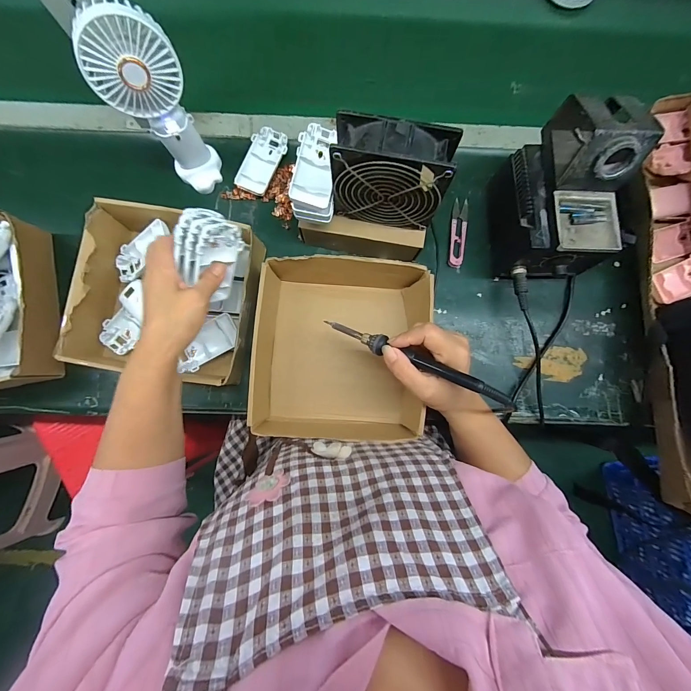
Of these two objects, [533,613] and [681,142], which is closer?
[533,613]

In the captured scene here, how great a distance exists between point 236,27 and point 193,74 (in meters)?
0.103

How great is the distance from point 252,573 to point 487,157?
0.570 m

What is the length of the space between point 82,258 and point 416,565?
18.55 inches

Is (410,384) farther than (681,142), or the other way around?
(681,142)

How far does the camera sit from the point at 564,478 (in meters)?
1.214

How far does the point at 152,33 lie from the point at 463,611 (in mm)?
522

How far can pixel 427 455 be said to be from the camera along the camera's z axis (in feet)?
1.043

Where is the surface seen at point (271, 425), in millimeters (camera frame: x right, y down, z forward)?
(-92, 101, 392)

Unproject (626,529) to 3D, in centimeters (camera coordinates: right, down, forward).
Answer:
(93.2, 61.1, 102.8)

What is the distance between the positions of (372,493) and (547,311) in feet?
1.206

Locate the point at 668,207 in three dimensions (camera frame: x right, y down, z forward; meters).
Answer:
(0.490, -0.208, 0.471)

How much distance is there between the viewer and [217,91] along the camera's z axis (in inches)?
21.42

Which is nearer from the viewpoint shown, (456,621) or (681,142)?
(456,621)

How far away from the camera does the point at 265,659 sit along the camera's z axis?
0.172 meters

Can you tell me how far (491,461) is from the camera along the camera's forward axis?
1.125ft

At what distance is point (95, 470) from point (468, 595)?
34.2 centimetres

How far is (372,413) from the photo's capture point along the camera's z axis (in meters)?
0.435

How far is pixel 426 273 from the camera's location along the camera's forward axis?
1.255 feet

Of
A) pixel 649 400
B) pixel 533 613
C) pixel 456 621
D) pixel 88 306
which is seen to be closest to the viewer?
pixel 456 621

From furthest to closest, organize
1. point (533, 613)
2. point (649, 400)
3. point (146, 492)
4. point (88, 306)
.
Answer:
point (649, 400) > point (88, 306) > point (146, 492) > point (533, 613)

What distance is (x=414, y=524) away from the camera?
0.241 m

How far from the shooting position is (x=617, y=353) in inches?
17.61
